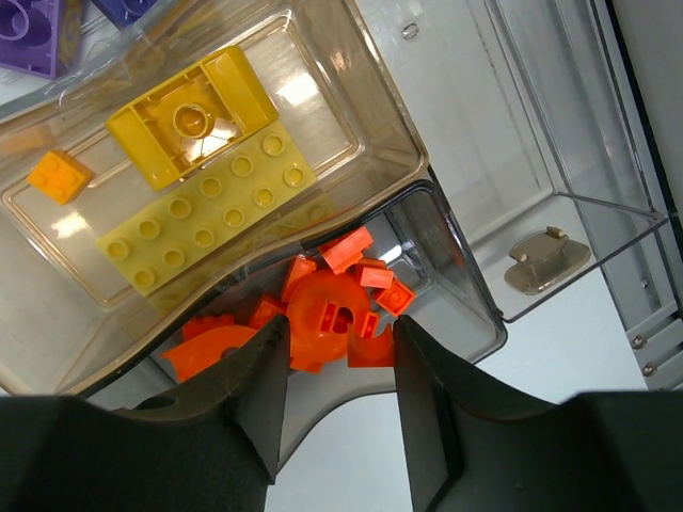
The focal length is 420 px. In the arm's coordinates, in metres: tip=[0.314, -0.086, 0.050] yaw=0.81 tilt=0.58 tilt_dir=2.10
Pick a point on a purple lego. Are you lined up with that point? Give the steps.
Purple lego: at (38, 29)
Where the gripper would land: (341, 324)
Offset right in the image ≈ -0.095 m
Offset up in the image ≈ 0.100 m
Image right, in the arm's axes = (cos(yaw), sin(yaw)) = (cos(0.81), sin(0.81)) = (0.689, 0.724)
Image up, in the arm's axes = (-sin(yaw), cos(yaw)) = (-0.724, 0.689)
Move = offset right · image right + offset up · image up = -0.095 · (0.689, 0.724) + 0.100 · (-0.724, 0.689) = (-0.138, 0.000) m
Goal = tip + move = (0.314, -0.086) + (-0.138, 0.000) = (0.176, -0.086) m
Distance to move = √((-0.138)² + 0.000²) = 0.138 m
Lined up (within 0.02 m)? 0.138 ≥ 0.02, so no
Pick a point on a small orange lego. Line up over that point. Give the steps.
Small orange lego: at (302, 267)
Where the gripper would land: (341, 324)
Offset right in the image ≈ -0.008 m
Offset up in the image ≈ 0.004 m
Image right, in the arm's axes = (cos(yaw), sin(yaw)) = (cos(0.81), sin(0.81)) = (0.689, 0.724)
Image up, in the arm's axes = (-sin(yaw), cos(yaw)) = (-0.724, 0.689)
Move = offset right · image right + offset up · image up = -0.008 · (0.689, 0.724) + 0.004 · (-0.724, 0.689) = (-0.008, -0.003) m
Goal = tip + move = (0.314, -0.086) + (-0.008, -0.003) = (0.306, -0.089) m
Distance to move = √((-0.008)² + (-0.003)²) = 0.009 m
Lined up already (within 0.02 m)? 0.009 < 0.02, so yes
